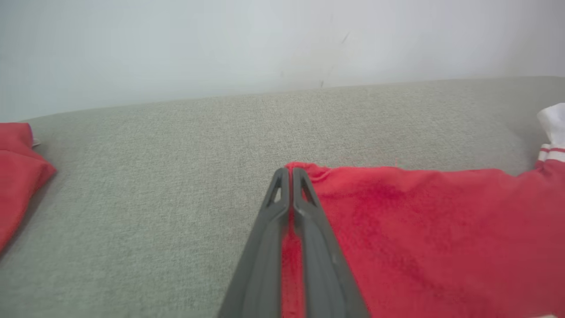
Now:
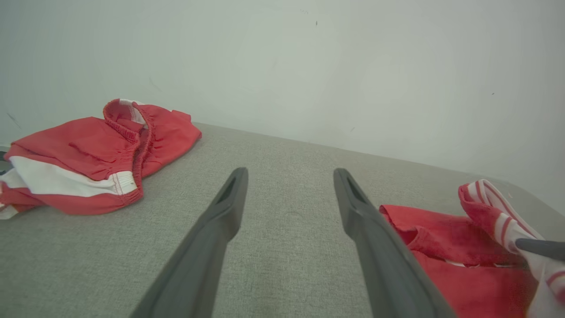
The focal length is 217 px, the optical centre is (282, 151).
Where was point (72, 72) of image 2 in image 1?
out of view
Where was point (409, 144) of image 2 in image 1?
[433, 54]
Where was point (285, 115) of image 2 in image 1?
[239, 51]
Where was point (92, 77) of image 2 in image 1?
out of view
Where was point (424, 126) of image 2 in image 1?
[457, 21]
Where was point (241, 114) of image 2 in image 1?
[169, 65]
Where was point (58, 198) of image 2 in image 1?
out of view
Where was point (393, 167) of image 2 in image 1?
[431, 124]
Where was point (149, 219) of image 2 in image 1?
out of view
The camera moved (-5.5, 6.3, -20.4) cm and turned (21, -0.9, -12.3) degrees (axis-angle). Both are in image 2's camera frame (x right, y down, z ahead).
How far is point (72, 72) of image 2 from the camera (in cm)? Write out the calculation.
Same point in image 1: out of view, so can't triangulate
Estimated depth ≈ 56.1 cm
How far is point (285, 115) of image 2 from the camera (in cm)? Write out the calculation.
Same point in image 1: (239, 51)
Lens distortion: small
Corrected for the turn = (239, 51) rotated by (-21, 0.9, 12.3) degrees = (259, 131)
Shift in x = 259 - 285 = -26 px
Pixels from centre = 259 - 282 = -23 px
Depth = (focal length * move right - pixels from centre * move ahead) / shift = (217 * (-5.5) - (-23) * (-20.4)) / (-26) = (-1193.5 - 469.2) / (-26) = -1662.7 / (-26) = 64.0 cm
